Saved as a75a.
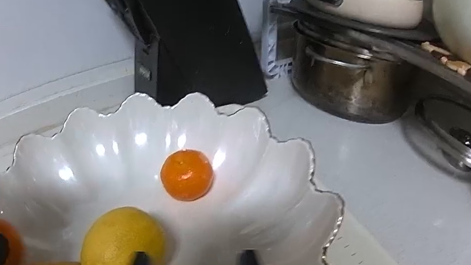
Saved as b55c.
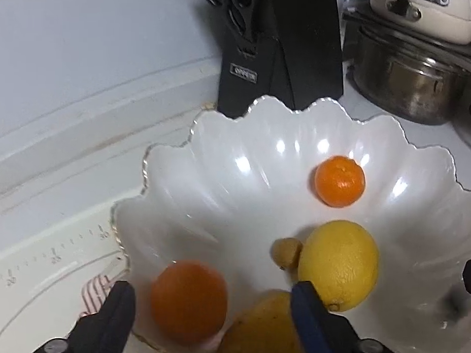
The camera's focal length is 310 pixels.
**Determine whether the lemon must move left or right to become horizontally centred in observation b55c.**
left

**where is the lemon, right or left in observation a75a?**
left

